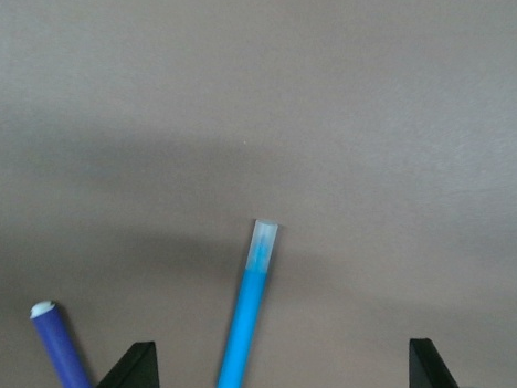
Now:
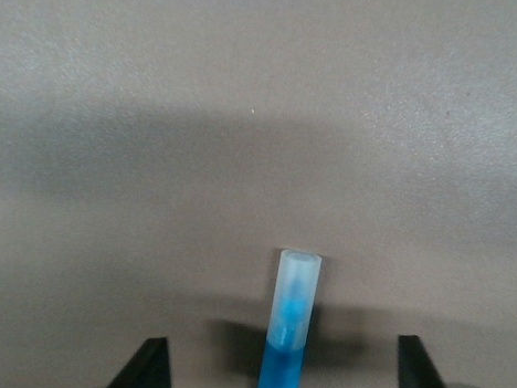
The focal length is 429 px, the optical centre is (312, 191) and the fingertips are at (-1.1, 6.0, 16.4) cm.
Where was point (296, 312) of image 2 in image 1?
[263, 253]
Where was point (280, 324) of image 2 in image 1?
[253, 259]
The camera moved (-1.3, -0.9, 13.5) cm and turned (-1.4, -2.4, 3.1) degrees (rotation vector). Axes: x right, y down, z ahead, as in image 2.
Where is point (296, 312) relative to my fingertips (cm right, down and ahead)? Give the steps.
Match in image 1: (263, 253)
Lens distortion: small
With the camera's turn undone = (263, 253) rotated by (1.4, 2.4, -3.1) degrees = (284, 244)
Shift in y = 244 - 312 = -68 px
Pixels from centre = 244 - 191 = 53 px
Depth = (focal length × move down - pixels from centre × move ahead) / shift = (429 × (-0.9) - 53 × 13.5) / (-68) = (-386.1 - 715.5) / (-68) = -1101.6 / (-68) = 16.2 cm
Right of the camera = (x - centre x) × depth / focal length = (296 - 312) × 16.2 / 429 = -0.6 cm
Down from the camera = (y - centre y) × depth / focal length = (312 - 191) × 16.2 / 429 = 4.6 cm
From the fingertips = (right, down, depth) - fingertips = (-0.6, 4.6, 16.2) - (-1.1, 6.0, 16.4) = (0.5, -1.4, -0.2) cm
Would closing now pinch that exact spot? maybe
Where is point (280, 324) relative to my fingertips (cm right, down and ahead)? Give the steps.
Match in image 1: (253, 259)
Lens distortion: small
With the camera's turn undone = (253, 259) rotated by (1.4, 2.4, -3.1) degrees = (275, 251)
Shift in y = 251 - 324 = -73 px
Pixels from centre = 251 - 191 = 60 px
Depth = (focal length × move down - pixels from centre × move ahead) / shift = (429 × (-0.9) - 60 × 13.5) / (-73) = (-386.1 - 810) / (-73) = -1196.1 / (-73) = 16.4 cm
Right of the camera = (x - centre x) × depth / focal length = (280 - 312) × 16.4 / 429 = -1.2 cm
Down from the camera = (y - centre y) × depth / focal length = (324 - 191) × 16.4 / 429 = 5.1 cm
From the fingertips = (right, down, depth) - fingertips = (-1.2, 5.1, 16.4) - (-1.1, 6.0, 16.4) = (-0.1, -0.9, 0.0) cm
Would closing now pinch that exact spot? yes
